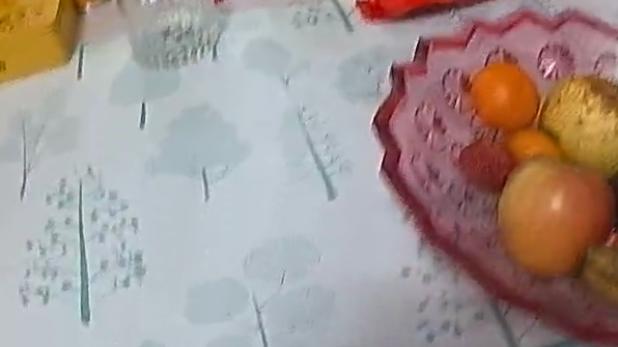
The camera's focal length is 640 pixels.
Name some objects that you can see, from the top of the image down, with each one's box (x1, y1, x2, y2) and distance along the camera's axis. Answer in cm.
- orange fruit: [469, 61, 540, 132], 37.6 cm
- orange fruit: [506, 127, 563, 163], 37.2 cm
- red apple: [498, 157, 615, 278], 31.6 cm

